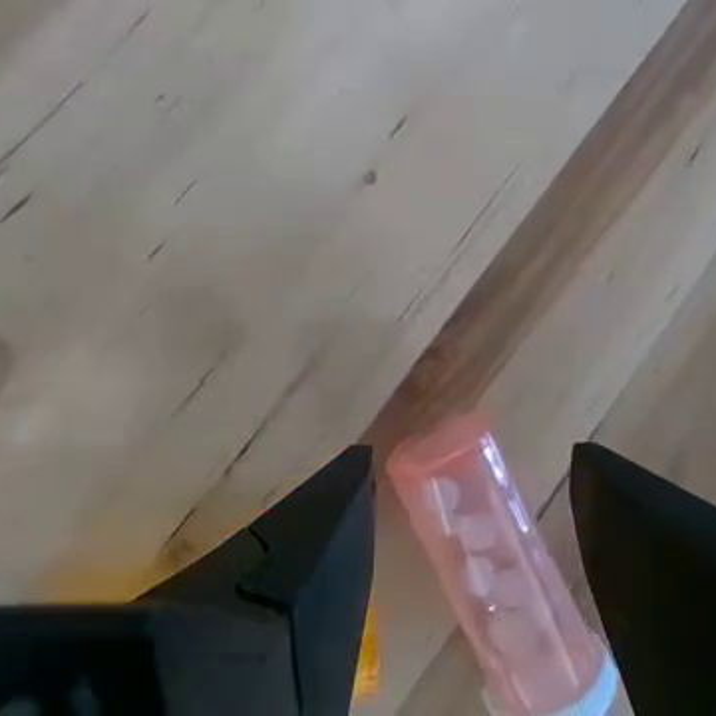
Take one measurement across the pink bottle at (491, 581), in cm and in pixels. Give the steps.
True size ≈ 2.3 cm
Opposite edges: (449, 600), (550, 556)
Size in pixels = √((550 − 449)² + (600 − 556)²) = 110 px
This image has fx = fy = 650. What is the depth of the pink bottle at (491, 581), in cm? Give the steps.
Depth = focal length × true size / size in pixels = 650 × 2.3 / 110 = 13.6 cm
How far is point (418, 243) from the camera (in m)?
0.129
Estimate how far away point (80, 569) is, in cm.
11.4
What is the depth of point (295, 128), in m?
0.119
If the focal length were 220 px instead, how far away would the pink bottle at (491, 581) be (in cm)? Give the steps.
Depth = focal length × true size / size in pixels = 220 × 2.3 / 110 = 4.6 cm
